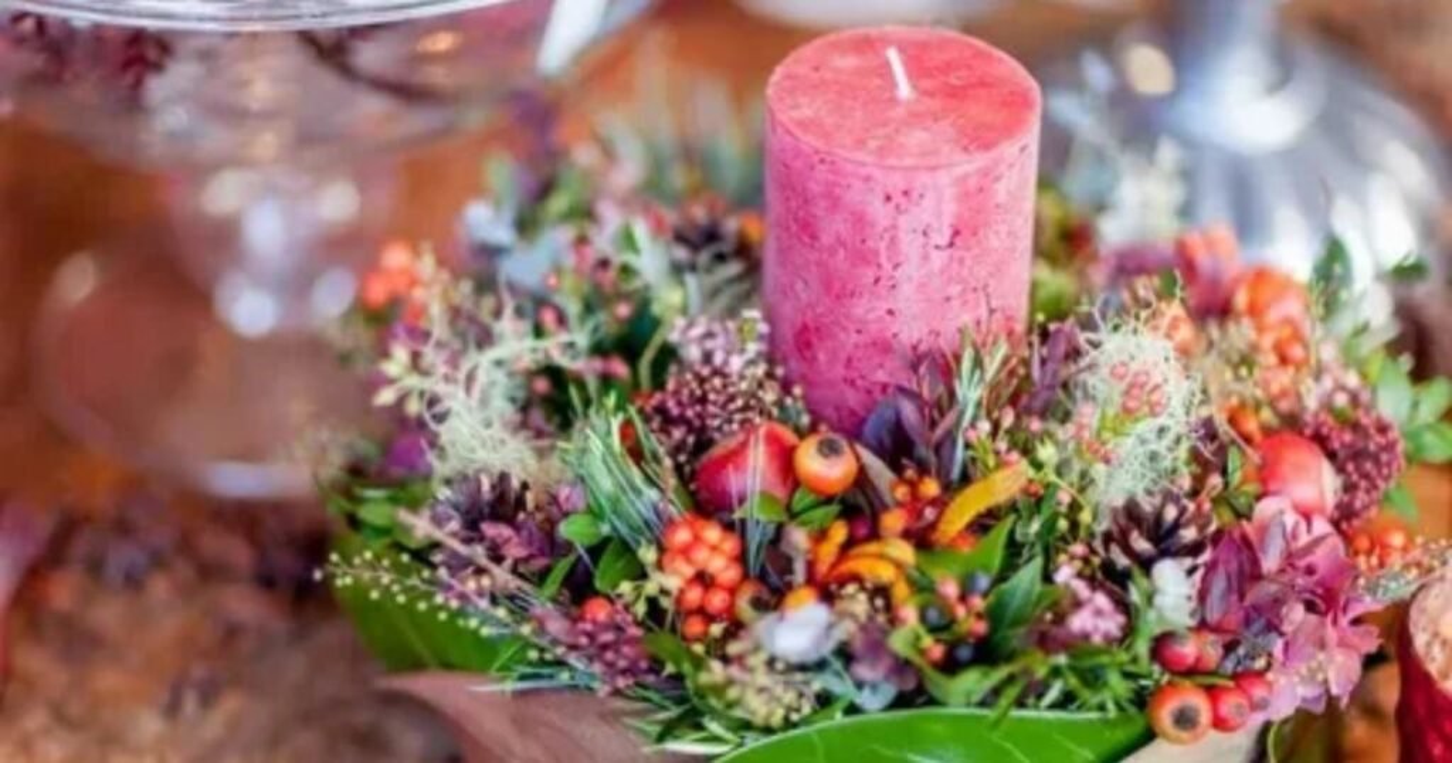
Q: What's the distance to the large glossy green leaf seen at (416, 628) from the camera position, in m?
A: The large glossy green leaf seen at (416, 628) sits about 0.97 meters away.
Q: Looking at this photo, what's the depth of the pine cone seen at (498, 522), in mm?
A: 923 millimeters.
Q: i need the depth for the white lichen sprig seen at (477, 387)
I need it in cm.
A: About 97 centimeters from the camera.
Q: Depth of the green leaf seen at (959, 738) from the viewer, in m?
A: I'd estimate 0.88 meters.
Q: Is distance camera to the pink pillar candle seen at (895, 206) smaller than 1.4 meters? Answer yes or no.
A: Yes.
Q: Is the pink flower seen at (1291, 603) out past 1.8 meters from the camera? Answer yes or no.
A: No.
